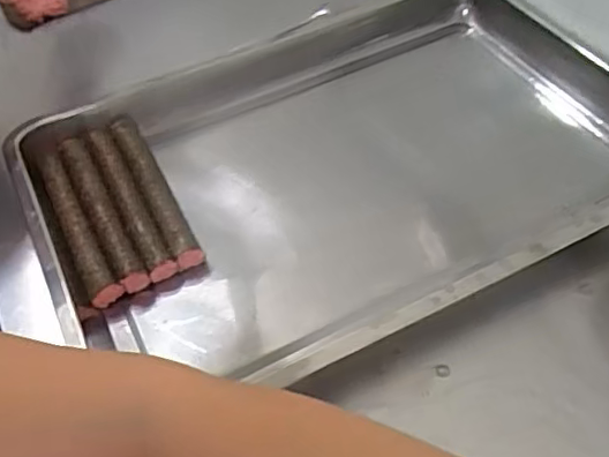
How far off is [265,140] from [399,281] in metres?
0.256

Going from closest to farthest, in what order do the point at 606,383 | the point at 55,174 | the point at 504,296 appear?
the point at 606,383 < the point at 504,296 < the point at 55,174

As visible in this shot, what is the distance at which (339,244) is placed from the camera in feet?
1.968

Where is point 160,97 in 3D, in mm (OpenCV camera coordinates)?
(-155, -141, 694)

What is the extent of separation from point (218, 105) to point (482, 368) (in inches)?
15.66

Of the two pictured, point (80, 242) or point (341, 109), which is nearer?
point (80, 242)

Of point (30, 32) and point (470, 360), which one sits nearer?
point (470, 360)

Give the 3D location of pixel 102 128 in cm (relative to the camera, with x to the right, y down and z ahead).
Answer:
(-21.1, -10.4, 67.2)

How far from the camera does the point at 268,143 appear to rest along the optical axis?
73.2 cm

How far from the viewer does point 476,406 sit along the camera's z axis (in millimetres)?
488

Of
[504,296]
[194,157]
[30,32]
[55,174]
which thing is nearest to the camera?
[504,296]

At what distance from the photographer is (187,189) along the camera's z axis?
641 mm

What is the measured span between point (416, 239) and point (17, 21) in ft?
2.094

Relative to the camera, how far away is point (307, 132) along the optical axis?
73.9 centimetres

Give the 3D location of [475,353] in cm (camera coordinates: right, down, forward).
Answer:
(13.7, 10.0, 51.4)

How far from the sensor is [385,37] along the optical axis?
763 mm

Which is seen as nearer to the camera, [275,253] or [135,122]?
[275,253]

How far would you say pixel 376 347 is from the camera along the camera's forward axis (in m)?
0.536

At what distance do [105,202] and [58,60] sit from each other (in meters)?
0.406

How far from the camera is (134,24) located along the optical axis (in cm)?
88.7

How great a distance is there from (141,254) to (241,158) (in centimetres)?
21.0

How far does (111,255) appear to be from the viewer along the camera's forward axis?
0.567m

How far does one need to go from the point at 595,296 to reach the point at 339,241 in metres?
0.225
